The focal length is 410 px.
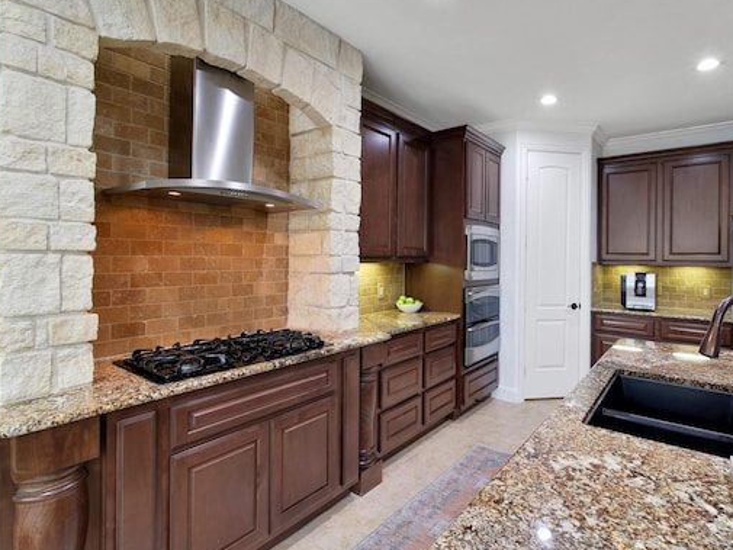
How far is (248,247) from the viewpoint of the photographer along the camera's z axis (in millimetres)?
2565

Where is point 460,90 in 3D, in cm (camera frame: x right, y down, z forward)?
(77, -148, 319)

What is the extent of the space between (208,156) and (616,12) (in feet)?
7.50

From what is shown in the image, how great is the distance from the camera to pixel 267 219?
2.67 m

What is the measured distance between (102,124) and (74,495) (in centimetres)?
151

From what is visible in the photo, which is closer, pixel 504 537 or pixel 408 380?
pixel 504 537

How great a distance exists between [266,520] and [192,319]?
41.8 inches

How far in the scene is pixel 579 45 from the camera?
8.01ft

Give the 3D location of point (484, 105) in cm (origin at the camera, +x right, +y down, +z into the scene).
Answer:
(105, -150, 348)

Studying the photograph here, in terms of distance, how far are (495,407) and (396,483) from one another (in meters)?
1.60

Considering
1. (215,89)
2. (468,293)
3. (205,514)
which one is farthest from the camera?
(468,293)

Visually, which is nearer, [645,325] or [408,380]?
[408,380]

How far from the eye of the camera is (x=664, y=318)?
3609 mm

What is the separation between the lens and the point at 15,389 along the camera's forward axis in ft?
4.67

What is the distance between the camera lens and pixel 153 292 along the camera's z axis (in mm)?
2135

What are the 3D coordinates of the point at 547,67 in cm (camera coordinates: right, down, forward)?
(129, -147, 275)

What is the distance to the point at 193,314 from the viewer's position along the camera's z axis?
2304 mm

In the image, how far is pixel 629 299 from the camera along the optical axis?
13.1 feet

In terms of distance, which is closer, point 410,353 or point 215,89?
point 215,89

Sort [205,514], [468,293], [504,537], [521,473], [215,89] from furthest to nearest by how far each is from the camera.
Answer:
[468,293], [215,89], [205,514], [521,473], [504,537]

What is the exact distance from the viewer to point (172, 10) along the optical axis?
1793 millimetres

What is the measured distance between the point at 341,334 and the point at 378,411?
586 millimetres

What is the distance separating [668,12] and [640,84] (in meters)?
1.02
